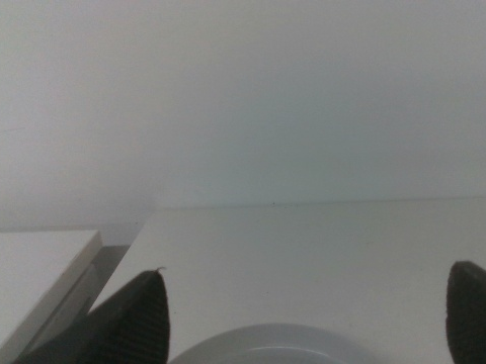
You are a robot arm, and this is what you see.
In the hand cam, gripper up or down to aim squarely at the grey-blue bowl at pixel (263,346)?
Down
How far does the hand have to reach forward to get level with the grey-blue bowl at pixel (263,346)?
About 204 mm
From the jaws, how far left or right is the grey-blue bowl at pixel (263,346)?
Left: 29 mm
